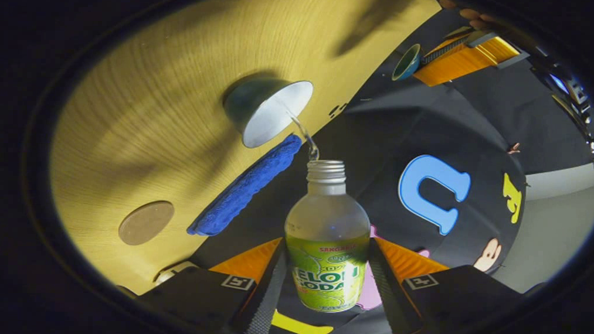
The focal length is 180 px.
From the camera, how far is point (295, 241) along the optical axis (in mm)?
112

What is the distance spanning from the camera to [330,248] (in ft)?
0.330

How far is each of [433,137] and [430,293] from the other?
78.1 centimetres

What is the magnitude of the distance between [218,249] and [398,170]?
0.649 m

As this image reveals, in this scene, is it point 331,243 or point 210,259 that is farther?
point 210,259

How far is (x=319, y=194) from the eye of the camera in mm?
121

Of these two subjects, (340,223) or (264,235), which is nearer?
(340,223)

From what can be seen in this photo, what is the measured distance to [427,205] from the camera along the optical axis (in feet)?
1.483

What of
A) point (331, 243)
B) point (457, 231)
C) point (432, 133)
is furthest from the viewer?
point (432, 133)

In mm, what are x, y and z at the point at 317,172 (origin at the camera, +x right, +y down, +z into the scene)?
(14, 4, 123)

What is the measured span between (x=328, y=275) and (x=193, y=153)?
0.160m

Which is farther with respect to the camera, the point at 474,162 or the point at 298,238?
the point at 474,162

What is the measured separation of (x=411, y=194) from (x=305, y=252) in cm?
51.7

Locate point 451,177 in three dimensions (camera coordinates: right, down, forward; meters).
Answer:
(0.576, 0.030, 0.476)

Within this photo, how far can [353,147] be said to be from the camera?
1.897ft

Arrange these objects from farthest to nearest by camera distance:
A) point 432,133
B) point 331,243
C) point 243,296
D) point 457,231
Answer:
point 432,133, point 457,231, point 331,243, point 243,296

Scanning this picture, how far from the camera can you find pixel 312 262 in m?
0.104

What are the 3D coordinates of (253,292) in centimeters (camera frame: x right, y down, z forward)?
(-2.7, 7.0, 6.4)

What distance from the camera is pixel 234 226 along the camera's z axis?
0.469 meters

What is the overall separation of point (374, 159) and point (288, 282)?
1.694 ft

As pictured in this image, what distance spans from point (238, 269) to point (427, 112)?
835 mm

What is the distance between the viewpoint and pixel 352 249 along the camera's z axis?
0.335 ft

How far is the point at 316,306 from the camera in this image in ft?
0.346
